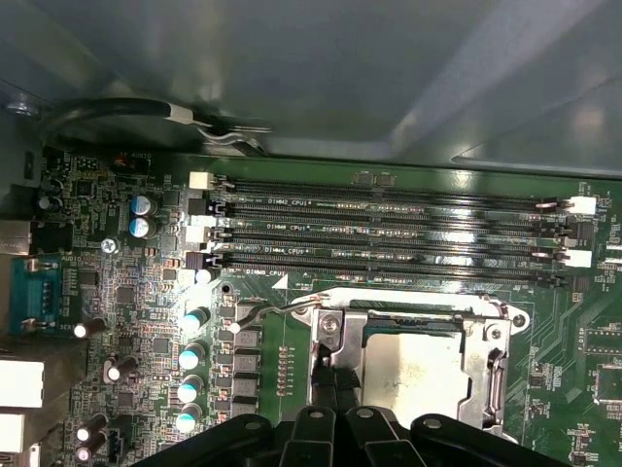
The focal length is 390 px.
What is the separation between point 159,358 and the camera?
166 mm

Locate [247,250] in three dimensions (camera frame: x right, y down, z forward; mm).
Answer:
(-27, 5, 163)

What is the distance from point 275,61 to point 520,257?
0.442 ft

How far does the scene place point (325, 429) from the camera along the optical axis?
0.104m

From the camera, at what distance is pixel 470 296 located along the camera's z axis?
0.542 feet

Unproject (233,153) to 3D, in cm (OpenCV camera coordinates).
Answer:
(-3.3, -3.6, 16.3)

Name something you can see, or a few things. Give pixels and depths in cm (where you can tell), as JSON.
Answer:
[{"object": "thin wire lever", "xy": [258, 309]}, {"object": "cpu", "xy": [418, 374], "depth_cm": 15.9}]

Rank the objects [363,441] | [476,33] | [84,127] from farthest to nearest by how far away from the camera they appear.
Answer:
[84,127] > [363,441] > [476,33]

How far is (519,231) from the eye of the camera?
16.3cm

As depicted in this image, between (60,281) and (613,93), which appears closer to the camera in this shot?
(613,93)

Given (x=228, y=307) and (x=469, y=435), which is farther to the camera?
(x=228, y=307)

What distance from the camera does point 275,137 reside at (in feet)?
0.504

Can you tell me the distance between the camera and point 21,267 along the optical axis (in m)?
0.155

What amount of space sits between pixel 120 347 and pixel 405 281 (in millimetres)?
127

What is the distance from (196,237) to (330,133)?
0.209 ft

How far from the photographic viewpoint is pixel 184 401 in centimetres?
15.8

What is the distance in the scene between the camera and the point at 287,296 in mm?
166

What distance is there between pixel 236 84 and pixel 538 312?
15.6cm
